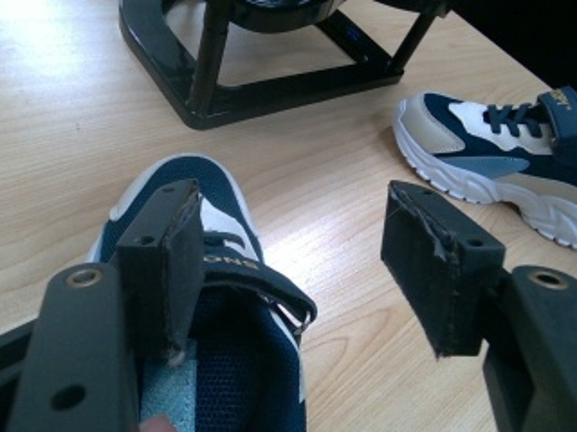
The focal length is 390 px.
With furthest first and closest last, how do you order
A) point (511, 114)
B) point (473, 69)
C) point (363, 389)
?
point (473, 69)
point (511, 114)
point (363, 389)

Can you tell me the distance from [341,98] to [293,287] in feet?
0.948

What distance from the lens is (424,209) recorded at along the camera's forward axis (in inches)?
3.71

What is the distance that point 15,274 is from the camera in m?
0.189

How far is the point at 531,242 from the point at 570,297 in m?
0.326

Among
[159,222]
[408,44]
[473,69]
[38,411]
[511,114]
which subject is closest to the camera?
[38,411]

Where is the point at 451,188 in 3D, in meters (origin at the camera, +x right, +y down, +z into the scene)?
(0.139, -0.024, 0.342)

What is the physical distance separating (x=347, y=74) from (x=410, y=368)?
0.908 feet

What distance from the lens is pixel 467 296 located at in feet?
0.263

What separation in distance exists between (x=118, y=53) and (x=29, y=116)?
0.099 metres

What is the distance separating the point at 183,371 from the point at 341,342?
0.118 meters

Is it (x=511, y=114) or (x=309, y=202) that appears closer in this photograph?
(x=309, y=202)

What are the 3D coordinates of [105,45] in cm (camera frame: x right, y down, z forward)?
(-15.1, -14.1, 31.1)

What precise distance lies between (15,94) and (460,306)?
0.297m

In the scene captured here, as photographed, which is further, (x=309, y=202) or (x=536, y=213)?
(x=536, y=213)

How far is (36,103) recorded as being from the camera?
254mm

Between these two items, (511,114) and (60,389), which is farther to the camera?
(511,114)

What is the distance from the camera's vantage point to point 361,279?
262mm

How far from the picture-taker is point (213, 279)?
4.67 inches

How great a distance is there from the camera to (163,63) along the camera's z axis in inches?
11.93

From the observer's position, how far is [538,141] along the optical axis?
0.319m

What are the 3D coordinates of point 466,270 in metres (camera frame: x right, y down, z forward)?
(0.035, 0.011, 0.078)

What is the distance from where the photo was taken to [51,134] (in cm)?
24.4
